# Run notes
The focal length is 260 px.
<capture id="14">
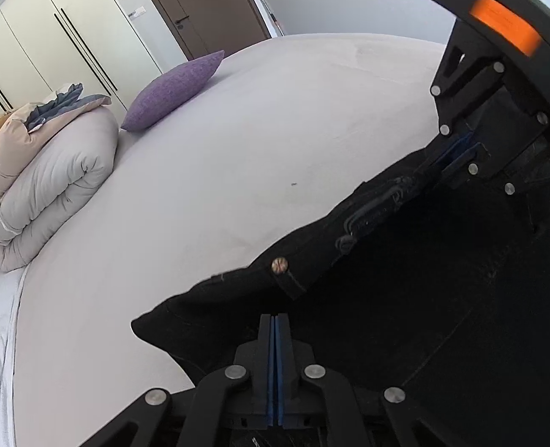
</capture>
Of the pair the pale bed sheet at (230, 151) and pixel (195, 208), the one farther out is the pale bed sheet at (230, 151).
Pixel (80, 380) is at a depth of 236 mm.
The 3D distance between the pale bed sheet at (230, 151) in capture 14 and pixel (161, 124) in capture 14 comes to 463 mm.
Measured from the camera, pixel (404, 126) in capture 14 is 298 mm away.
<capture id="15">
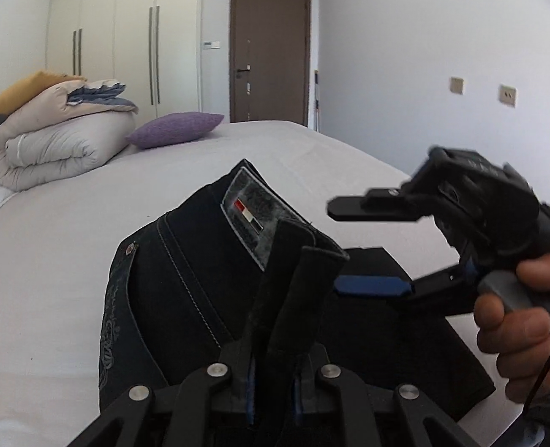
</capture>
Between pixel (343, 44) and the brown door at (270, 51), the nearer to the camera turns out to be pixel (343, 44).
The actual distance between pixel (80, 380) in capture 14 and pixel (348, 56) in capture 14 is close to 836 mm.
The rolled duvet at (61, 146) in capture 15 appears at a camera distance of 704 mm.
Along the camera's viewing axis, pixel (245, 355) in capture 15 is 82 mm out.
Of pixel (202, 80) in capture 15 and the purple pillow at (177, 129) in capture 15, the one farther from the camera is pixel (202, 80) in capture 15.
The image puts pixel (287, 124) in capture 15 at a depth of 1307 mm.
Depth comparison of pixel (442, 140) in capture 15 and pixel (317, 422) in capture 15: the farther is pixel (442, 140) in capture 15.
